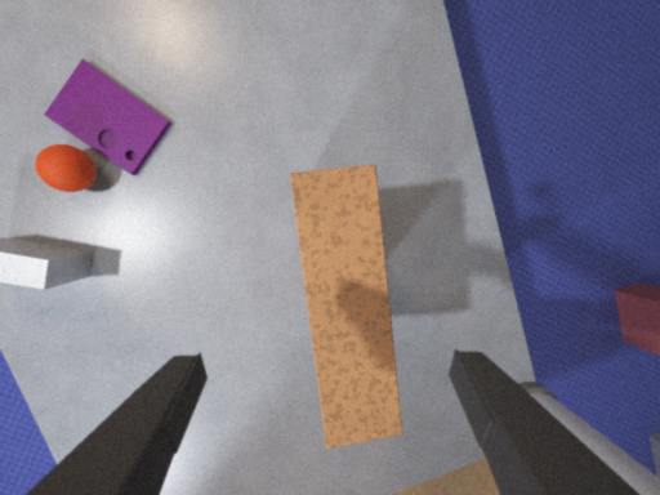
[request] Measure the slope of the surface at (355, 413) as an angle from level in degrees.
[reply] About 0°.
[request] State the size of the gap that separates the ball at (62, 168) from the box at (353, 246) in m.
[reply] About 0.25 metres.
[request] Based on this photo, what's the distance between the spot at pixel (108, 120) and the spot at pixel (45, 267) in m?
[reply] About 0.19 metres.
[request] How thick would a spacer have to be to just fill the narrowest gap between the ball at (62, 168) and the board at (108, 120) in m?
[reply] About 0.01 metres.
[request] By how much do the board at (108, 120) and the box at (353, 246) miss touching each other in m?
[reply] About 0.19 metres.
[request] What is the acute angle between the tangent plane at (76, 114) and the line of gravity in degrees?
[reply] About 90°.
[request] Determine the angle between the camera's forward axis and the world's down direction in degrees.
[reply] About 8°.
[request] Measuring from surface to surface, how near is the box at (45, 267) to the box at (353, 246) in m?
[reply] About 0.28 metres.
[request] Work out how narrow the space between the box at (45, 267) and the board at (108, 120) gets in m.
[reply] About 0.12 metres.
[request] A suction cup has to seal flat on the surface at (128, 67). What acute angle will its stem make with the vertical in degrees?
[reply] About 0°.
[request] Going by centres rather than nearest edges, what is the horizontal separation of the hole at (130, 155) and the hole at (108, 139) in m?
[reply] About 0.03 metres.
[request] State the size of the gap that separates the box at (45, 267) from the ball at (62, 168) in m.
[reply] About 0.08 metres.
